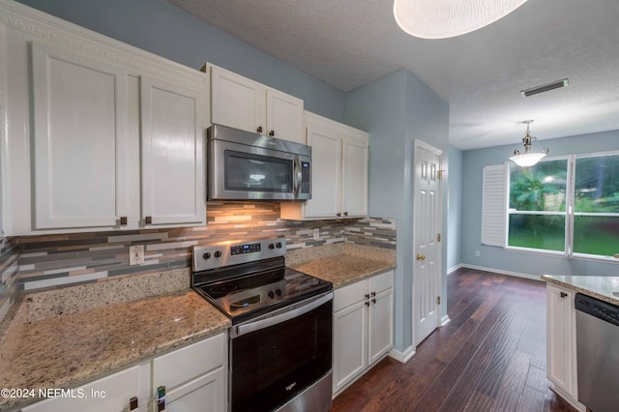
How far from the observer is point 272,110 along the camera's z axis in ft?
5.74

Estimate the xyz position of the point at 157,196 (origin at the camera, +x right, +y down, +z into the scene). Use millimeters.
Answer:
(-810, -49, 1277)

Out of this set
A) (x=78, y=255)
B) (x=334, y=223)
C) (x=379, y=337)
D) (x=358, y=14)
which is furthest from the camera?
(x=334, y=223)

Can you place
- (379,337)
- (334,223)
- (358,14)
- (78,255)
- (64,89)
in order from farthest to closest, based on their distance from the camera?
1. (334,223)
2. (379,337)
3. (358,14)
4. (78,255)
5. (64,89)

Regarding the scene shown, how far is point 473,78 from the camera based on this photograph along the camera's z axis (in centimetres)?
246

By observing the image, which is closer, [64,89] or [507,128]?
[64,89]

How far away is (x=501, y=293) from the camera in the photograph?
4.05 metres

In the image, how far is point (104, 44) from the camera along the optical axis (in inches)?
44.8

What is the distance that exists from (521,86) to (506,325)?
282 centimetres

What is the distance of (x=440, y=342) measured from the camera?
8.63 ft

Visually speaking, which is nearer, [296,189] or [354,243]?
[296,189]

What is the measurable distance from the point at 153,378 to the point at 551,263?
6.35 meters

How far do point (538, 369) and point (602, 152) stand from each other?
4188 millimetres

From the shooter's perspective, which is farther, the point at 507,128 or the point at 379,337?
the point at 507,128

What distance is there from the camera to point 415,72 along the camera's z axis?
2.36 meters

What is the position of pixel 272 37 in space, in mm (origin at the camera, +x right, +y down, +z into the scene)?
(-295, -1338, 1905)

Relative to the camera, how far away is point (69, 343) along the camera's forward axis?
100cm

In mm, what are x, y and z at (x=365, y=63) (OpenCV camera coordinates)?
(517, -1326, 2234)

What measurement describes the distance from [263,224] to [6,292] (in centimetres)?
139

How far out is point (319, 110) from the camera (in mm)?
2559

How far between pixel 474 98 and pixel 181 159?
3.28 m

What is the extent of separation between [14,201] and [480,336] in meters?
3.92

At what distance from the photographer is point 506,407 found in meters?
1.80
